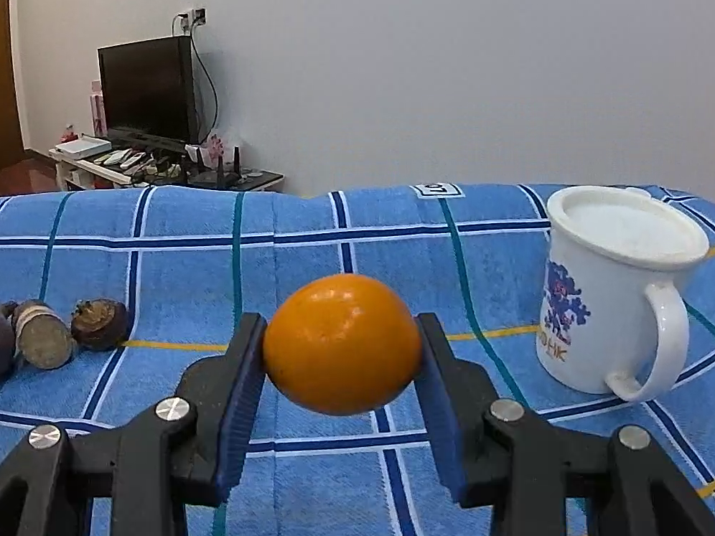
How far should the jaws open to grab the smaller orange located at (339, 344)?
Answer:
3.6 centimetres
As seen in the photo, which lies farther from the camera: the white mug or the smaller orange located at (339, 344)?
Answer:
The white mug
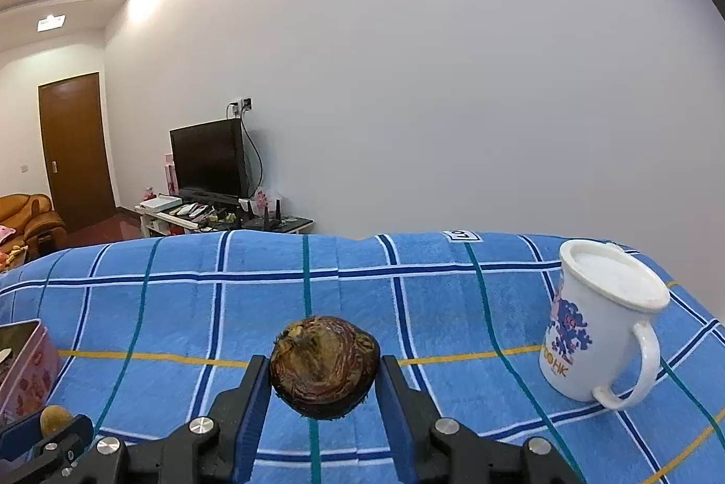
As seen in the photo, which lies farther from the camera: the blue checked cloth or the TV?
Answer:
The TV
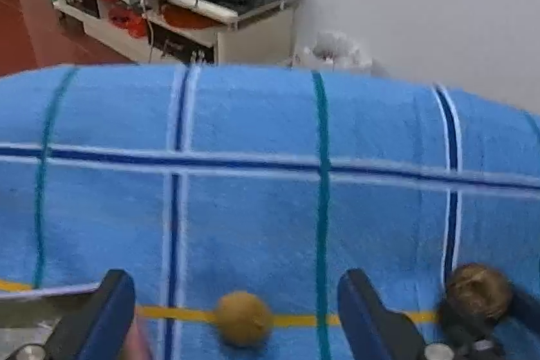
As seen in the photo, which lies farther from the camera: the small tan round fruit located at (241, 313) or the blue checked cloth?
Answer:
The blue checked cloth
